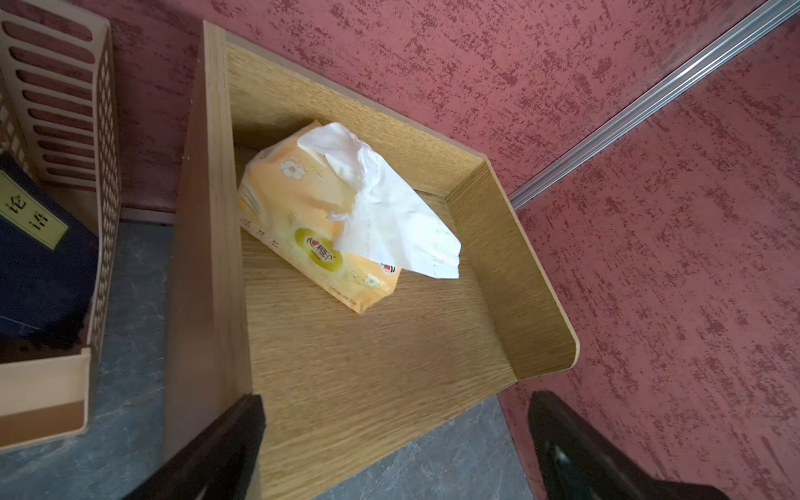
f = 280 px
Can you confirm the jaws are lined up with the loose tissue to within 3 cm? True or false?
True.
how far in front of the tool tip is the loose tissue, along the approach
About 14.0 cm, forward only.
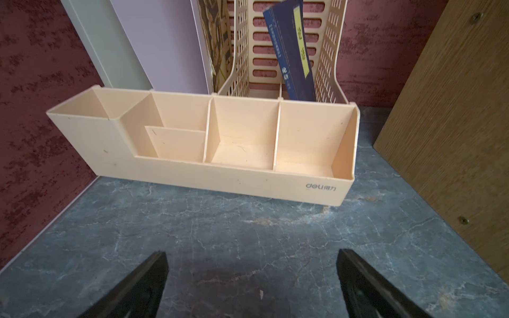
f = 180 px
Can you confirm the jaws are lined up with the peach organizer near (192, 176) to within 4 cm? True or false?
False.
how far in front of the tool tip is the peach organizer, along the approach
About 11.9 cm, forward only.
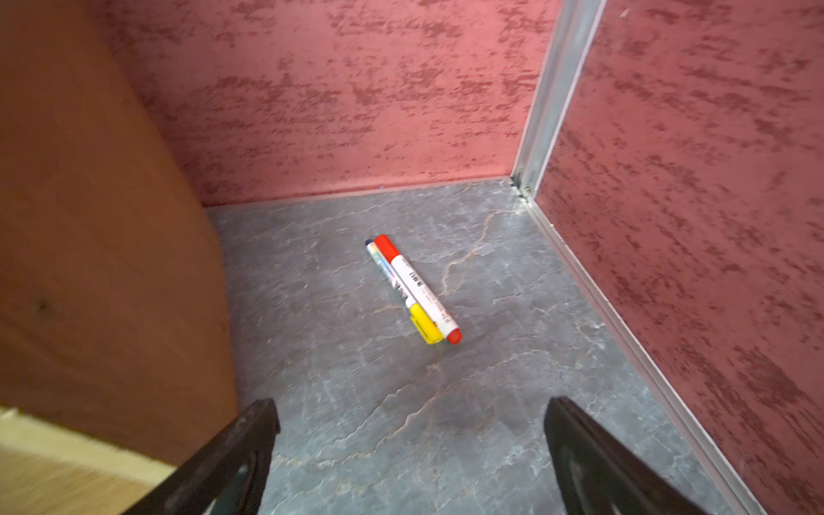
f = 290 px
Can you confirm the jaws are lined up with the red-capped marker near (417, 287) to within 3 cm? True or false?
False.
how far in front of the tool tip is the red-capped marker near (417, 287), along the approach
About 18.2 cm, forward only.
